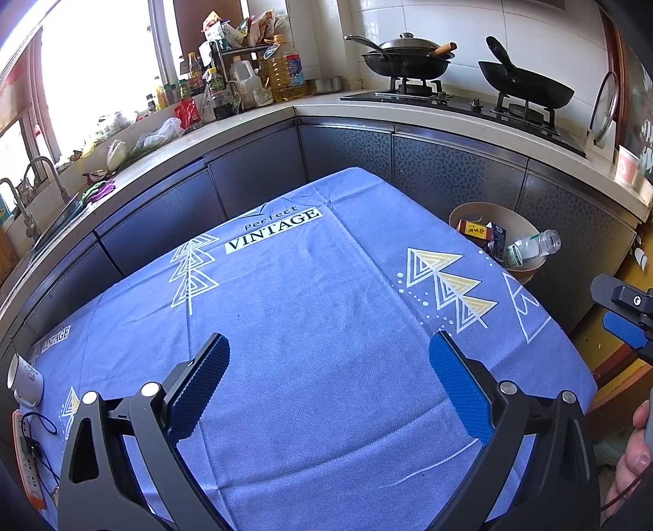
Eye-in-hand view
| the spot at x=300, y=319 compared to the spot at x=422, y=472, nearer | spot at x=422, y=472 |
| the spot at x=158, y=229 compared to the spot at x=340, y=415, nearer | spot at x=340, y=415 |
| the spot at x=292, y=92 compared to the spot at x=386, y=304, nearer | spot at x=386, y=304 |
